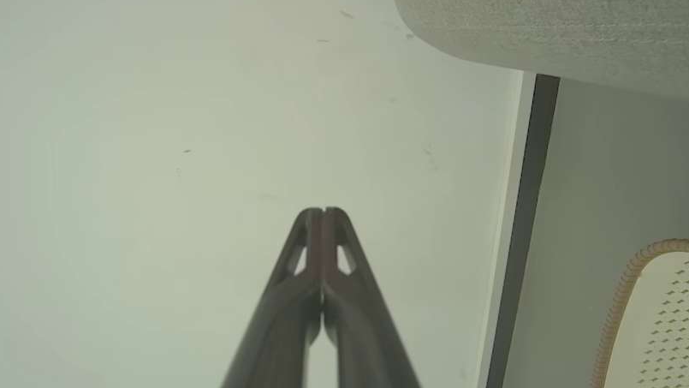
Prompt: camera-to-spot at pixel (559,293) minus camera-to-spot at pixel (598,173)?
Response: 10.0 cm

Prompt: Tell me how far into the scene the spot at pixel (666,179) sits, measured from the camera.
Response: 50.2 cm

Prompt: Determine whether the spot at pixel (515,88) or the spot at pixel (632,228) is closer to the camera.
Response: the spot at pixel (632,228)

Prompt: How far is the spot at pixel (446,299) from the spot at pixel (515,88)?
Response: 40.8 cm

